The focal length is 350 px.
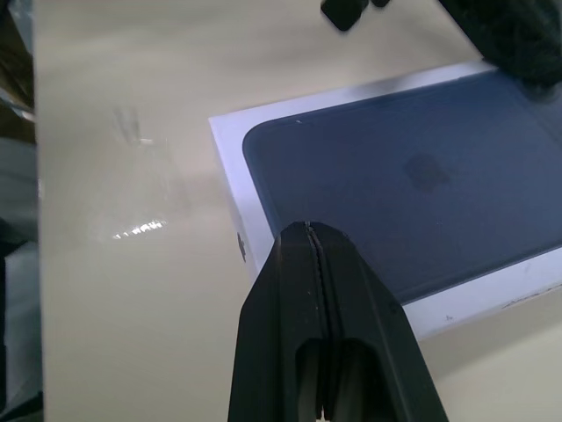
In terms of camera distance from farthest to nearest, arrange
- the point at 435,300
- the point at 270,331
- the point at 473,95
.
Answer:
the point at 473,95
the point at 435,300
the point at 270,331

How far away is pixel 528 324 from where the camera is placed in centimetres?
13.4

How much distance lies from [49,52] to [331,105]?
7.95 inches

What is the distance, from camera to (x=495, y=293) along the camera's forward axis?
0.330 feet

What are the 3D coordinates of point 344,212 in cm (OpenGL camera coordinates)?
(2.2, 0.0, -11.0)

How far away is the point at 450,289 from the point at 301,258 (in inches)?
2.11

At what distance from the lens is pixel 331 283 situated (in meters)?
0.07

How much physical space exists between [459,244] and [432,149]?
3.8 cm

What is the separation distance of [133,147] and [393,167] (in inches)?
5.44

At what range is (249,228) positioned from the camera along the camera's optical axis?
0.10 meters

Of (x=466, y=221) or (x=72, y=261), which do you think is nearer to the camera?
(x=466, y=221)

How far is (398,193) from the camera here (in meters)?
0.12

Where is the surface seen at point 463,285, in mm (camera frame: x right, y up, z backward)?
(55, -22, -101)

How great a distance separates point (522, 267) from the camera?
0.343 feet

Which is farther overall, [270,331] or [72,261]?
[72,261]

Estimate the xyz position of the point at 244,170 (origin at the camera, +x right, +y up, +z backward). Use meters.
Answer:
(-0.010, 0.013, -0.114)

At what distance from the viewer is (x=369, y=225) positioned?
10.8cm

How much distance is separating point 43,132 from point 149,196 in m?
0.08

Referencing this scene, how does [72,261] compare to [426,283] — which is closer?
[426,283]

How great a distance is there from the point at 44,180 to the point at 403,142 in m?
0.18

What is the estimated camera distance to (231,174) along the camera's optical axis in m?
0.11

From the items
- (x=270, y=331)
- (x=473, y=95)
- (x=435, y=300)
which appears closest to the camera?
(x=270, y=331)

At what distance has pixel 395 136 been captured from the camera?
127 mm
